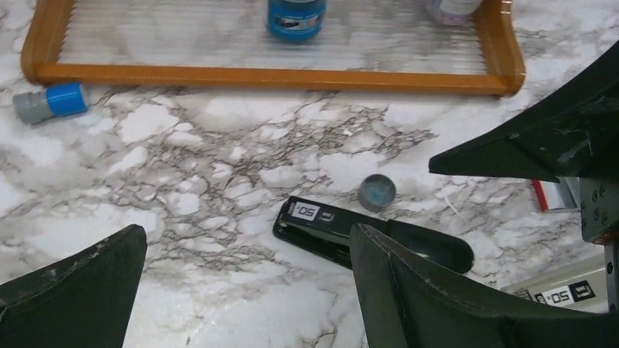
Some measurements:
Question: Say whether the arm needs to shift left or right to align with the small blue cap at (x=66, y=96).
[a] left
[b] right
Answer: a

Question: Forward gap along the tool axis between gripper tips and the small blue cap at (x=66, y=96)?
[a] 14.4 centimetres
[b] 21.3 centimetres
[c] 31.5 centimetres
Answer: b

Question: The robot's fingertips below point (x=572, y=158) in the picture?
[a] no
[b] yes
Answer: b

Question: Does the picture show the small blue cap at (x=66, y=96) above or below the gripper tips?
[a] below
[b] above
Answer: b

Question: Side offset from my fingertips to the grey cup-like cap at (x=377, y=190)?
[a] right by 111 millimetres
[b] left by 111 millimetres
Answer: a

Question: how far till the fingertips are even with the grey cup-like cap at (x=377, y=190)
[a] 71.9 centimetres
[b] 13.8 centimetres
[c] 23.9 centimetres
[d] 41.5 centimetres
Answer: b

